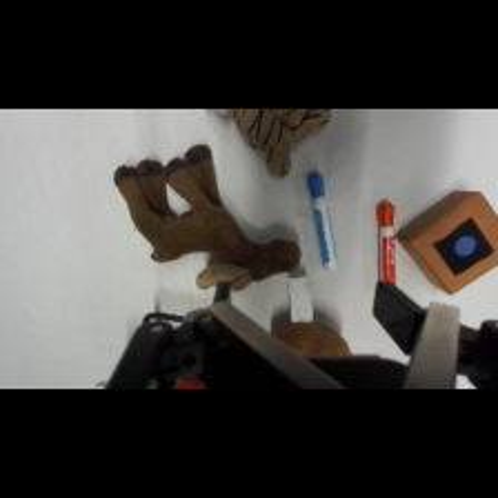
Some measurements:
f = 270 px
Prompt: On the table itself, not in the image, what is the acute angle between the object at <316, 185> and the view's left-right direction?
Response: 77 degrees

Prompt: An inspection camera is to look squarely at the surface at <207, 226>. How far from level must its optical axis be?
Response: 83 degrees

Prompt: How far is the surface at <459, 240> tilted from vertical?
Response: 89 degrees

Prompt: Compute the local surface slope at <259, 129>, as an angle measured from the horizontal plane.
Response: 47 degrees

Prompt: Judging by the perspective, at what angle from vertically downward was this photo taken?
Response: 13 degrees

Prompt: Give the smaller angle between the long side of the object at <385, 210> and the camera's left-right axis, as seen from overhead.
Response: 84 degrees

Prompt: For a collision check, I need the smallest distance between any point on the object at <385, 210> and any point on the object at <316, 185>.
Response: 0.05 m

